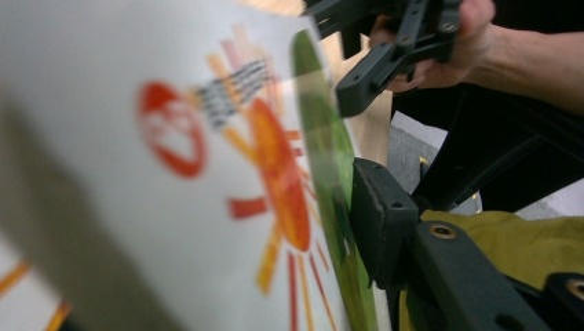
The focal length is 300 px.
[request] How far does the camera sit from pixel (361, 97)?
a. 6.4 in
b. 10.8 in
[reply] a
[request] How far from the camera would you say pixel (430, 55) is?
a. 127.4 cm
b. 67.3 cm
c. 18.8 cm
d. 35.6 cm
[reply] c
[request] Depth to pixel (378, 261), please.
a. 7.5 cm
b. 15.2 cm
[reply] a
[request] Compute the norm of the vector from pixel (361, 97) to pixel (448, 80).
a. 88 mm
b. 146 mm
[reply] b
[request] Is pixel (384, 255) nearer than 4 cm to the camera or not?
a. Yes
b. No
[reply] b
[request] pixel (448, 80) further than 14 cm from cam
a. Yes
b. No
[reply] a
